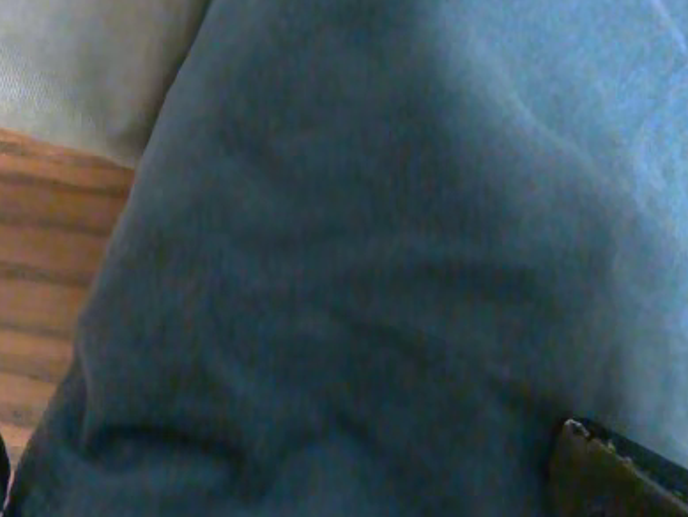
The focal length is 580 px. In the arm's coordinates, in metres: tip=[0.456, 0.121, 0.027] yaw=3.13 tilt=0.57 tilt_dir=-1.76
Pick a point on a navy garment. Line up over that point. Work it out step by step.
Navy garment: at (478, 232)
Where the gripper would land: (271, 448)
Error right in the picture ≈ 0.038 m
Error up in the picture ≈ 0.038 m
Picture right, in the arm's axes = (cos(yaw), sin(yaw)) = (cos(3.13), sin(3.13)) = (-1.000, 0.012)
Picture up, in the arm's axes = (-sin(yaw), cos(yaw)) = (-0.012, -1.000)
Move = error right × picture right + error up × picture up = 0.038 × (-1.000, 0.012) + 0.038 × (-0.012, -1.000) = (-0.038, -0.038) m
New position = tip + move = (0.456, 0.121) + (-0.038, -0.038) = (0.418, 0.083) m
Length of the move = √((-0.038)² + (-0.038)²) = 0.054 m
Lined up before moving (within 0.02 m)? 0.054 ≥ 0.02, so no
